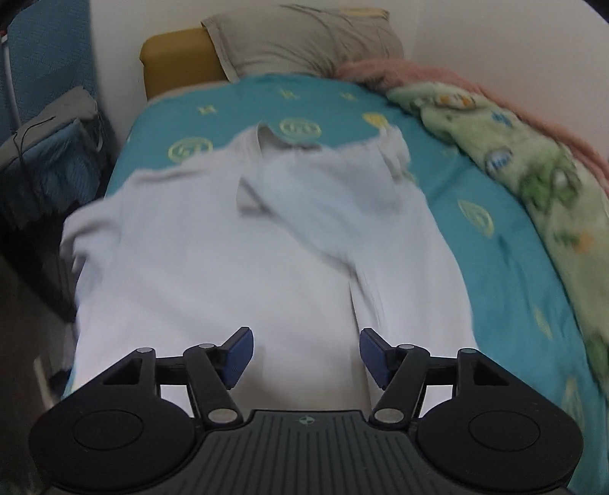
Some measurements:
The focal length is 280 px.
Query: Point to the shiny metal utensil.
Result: No shiny metal utensil in this image
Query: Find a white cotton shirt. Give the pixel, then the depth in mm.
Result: x=228, y=266, 244 mm
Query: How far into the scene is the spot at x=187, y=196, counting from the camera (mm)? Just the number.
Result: 299
